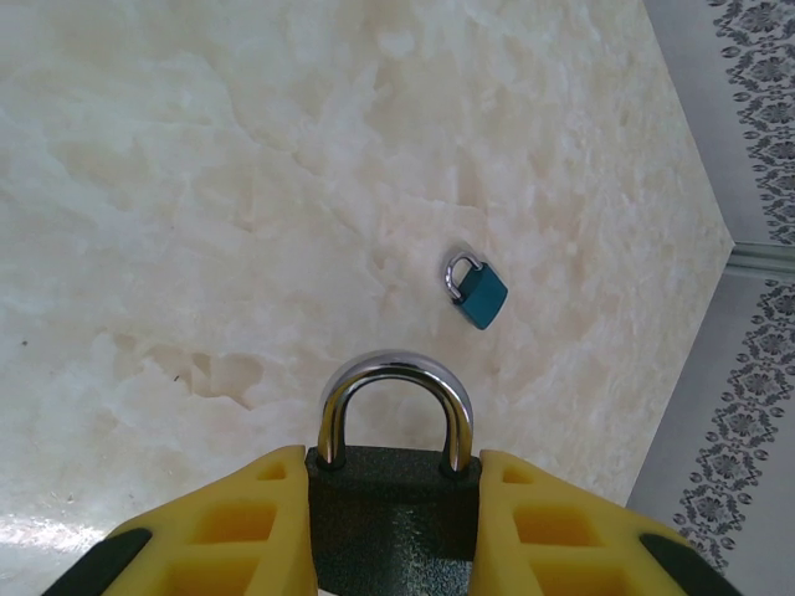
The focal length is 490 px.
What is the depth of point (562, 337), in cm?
44.7
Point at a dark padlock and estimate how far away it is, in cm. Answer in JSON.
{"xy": [393, 512], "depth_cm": 8.0}
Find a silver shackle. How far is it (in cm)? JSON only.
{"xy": [374, 366], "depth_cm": 8.0}
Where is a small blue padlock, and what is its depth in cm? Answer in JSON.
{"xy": [478, 297], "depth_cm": 34.0}
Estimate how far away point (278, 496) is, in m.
0.073
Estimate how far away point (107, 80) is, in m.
0.193
